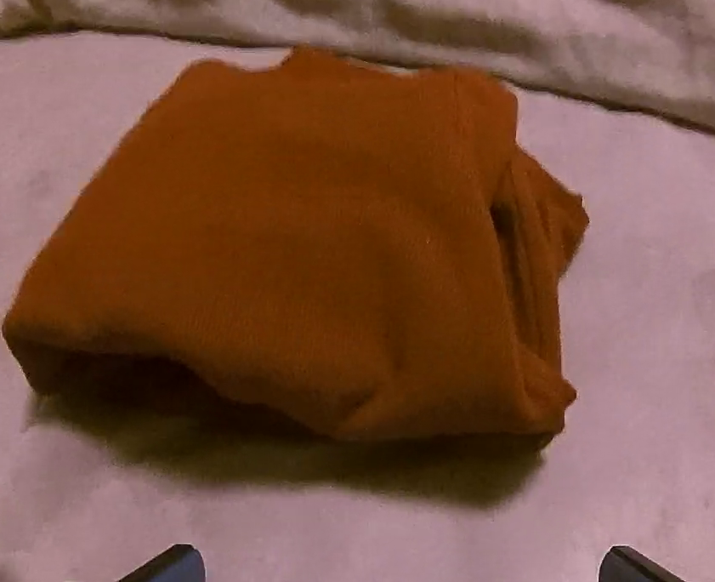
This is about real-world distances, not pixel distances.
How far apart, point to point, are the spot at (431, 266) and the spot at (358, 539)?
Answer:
about 107 mm
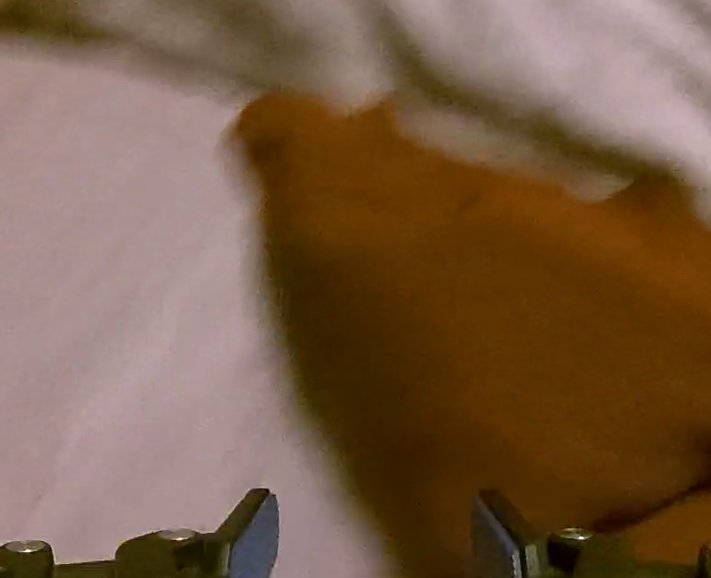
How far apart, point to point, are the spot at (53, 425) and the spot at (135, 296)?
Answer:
about 70 mm
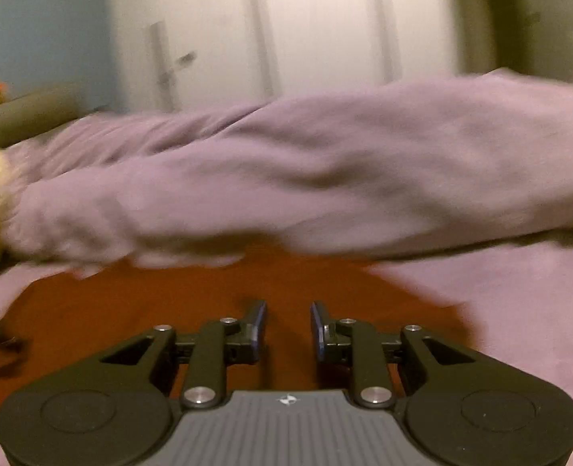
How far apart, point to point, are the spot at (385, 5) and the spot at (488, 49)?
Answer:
about 1746 mm
